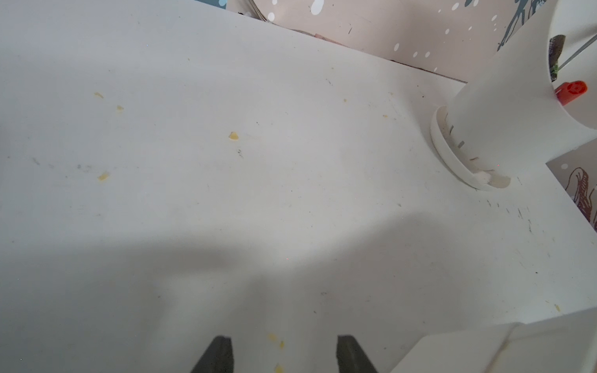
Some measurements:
Operator: Tell me which of point 147,357 and point 378,340 is more distant from the lens.
Robot: Point 378,340
Operator: How far apart are point 147,357 and point 219,300 in real space, point to point in centimeters?
Robot: 3.8 cm
Operator: In this picture, how far from the camera is point 11,130 in centimeters?
Robot: 13.3 cm
Operator: For this image, determine the depth of point 219,300. I need it in centimeters.
Robot: 13.7 cm
Operator: Give me the range from the camera to point 581,205. I need it in centimeters.
Robot: 49.9 cm
Operator: Estimate the depth separation of point 522,166 relative to point 268,174. I need it in centimeters.
Robot: 9.3 cm
Operator: Please estimate how far point 268,174 lies from point 581,205. I need it in centimeters.
Robot: 61.4 cm
